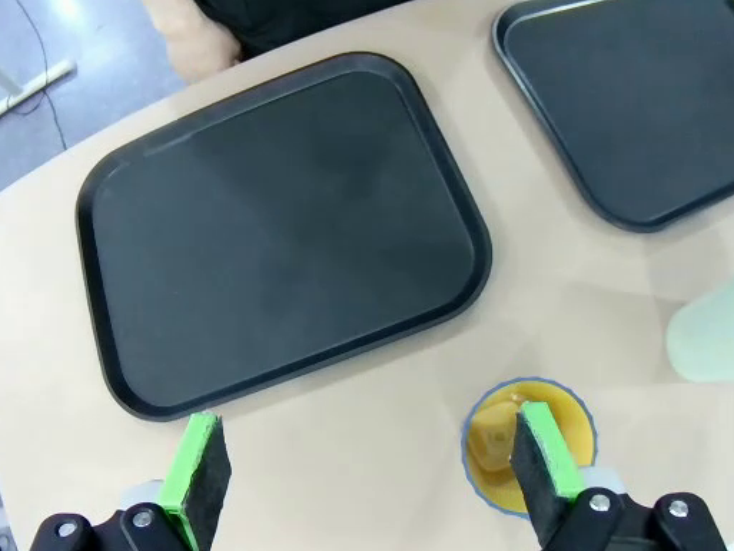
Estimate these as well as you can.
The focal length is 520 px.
The beige worktop at [345, 414] lies at roughly 39 cm from the camera.
The distance from the camera to the surface at [179, 415] is 39 cm.
Straight-line distance, the beige worktop at [345, 414] to the surface at [179, 415]: 13 cm.
In camera coordinates, the surface at [183, 132] has a depth of 47 cm.
Taking depth into account, the surface at [708, 59] and the surface at [392, 223] are 40 cm apart.
The surface at [392, 223] has a depth from the camera of 42 cm.
